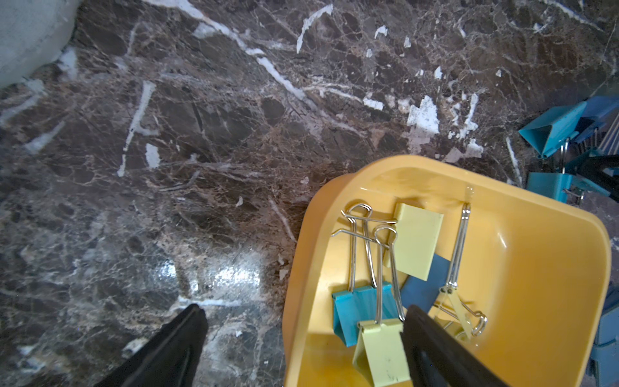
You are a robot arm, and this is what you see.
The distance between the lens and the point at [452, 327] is 21cm.
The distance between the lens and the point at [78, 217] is 12cm.
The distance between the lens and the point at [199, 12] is 13cm.
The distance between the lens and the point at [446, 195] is 17cm.
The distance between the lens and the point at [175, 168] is 14cm.
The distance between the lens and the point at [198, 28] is 13cm.
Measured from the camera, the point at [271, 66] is 15cm away.
